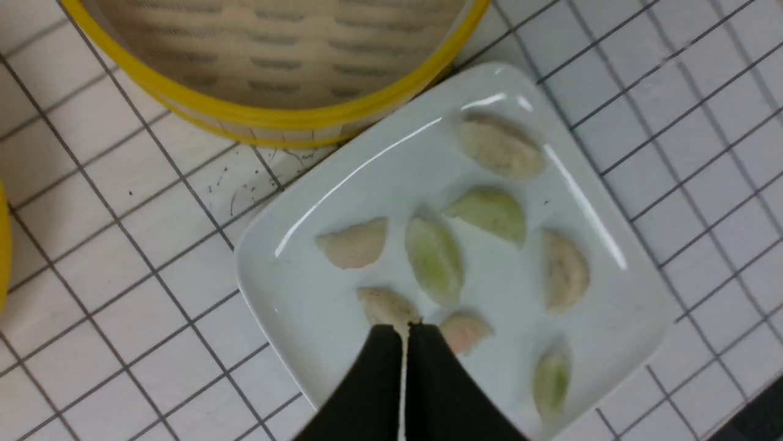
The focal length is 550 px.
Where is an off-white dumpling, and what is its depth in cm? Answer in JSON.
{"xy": [352, 247], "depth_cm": 35.6}
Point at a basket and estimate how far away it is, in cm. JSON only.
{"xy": [281, 72], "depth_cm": 32.7}
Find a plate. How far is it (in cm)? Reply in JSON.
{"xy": [400, 172], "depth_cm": 36.6}
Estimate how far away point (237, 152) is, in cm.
36.2
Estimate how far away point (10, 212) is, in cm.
34.4
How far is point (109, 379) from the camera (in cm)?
35.2
